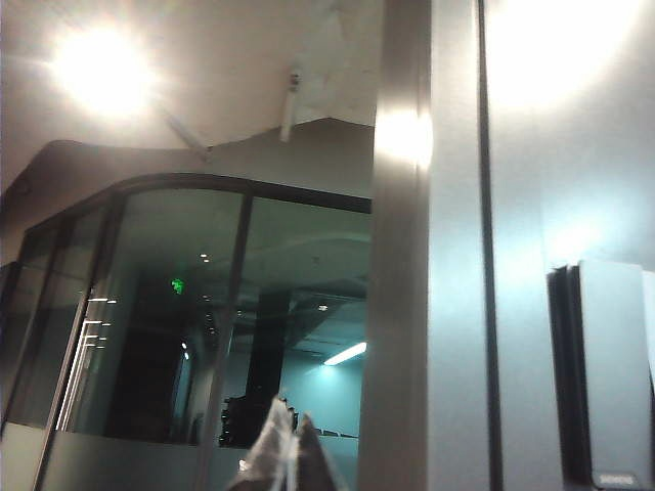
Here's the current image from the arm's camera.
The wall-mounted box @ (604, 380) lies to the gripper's right.
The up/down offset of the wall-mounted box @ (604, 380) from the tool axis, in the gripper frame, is 0.05 meters down.
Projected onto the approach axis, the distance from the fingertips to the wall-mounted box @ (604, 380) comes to 0.07 meters.
